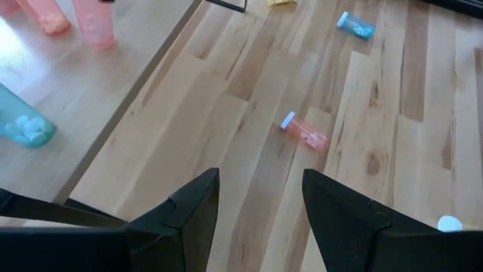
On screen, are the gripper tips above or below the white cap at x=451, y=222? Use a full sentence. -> In the picture, the gripper tips are above the white cap at x=451, y=222.
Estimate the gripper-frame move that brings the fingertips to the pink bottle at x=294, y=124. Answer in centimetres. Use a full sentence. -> The hand-frame displacement from the fingertips to the pink bottle at x=294, y=124 is 6.1 cm right, 4.3 cm down and 23.1 cm forward.
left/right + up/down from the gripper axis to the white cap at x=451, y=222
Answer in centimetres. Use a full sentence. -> To line the gripper up with the white cap at x=451, y=222 in its own frame, it should move 24.7 cm right and 14.4 cm down.
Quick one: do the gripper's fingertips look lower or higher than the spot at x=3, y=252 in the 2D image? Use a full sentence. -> The gripper's fingertips are higher in the 2D image.
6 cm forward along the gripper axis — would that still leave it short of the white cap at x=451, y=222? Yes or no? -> Yes.
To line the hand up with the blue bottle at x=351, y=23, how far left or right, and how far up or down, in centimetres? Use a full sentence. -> The gripper is lined up with the blue bottle at x=351, y=23 once it moves 18.1 cm right and 9.9 cm up.
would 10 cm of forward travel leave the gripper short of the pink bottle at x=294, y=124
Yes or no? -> Yes.
